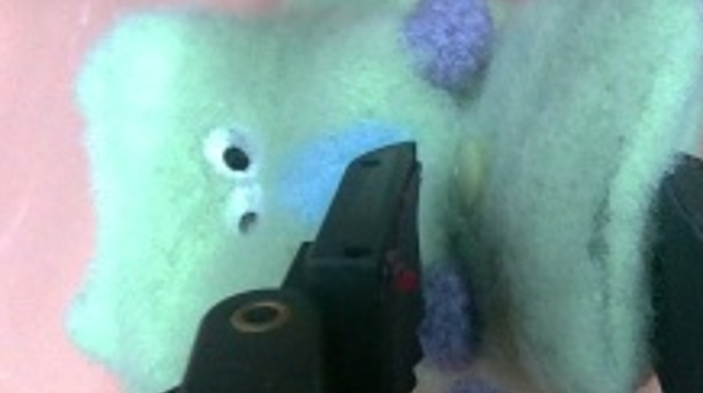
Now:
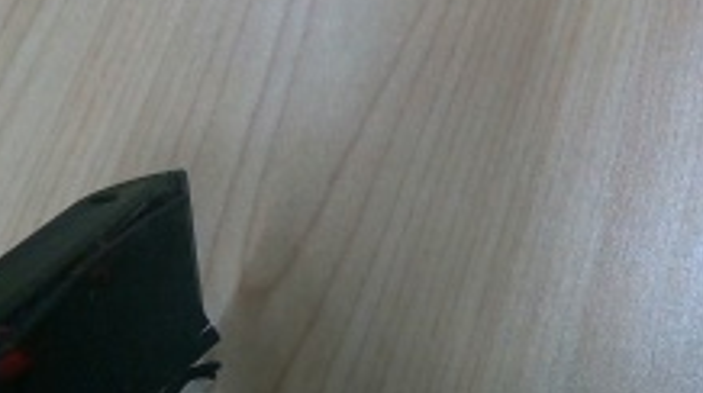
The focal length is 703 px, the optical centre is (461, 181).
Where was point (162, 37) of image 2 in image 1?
out of view
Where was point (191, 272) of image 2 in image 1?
on the gripper
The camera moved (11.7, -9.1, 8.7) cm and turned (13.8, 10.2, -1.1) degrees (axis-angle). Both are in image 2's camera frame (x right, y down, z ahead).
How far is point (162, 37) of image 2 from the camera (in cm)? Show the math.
Same point in image 1: out of view, so can't triangulate
Depth by eye: about 11.7 cm
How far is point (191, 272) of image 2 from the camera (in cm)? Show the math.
Same point in image 1: it moves with the camera, so can't triangulate
Depth by eye: about 8.1 cm
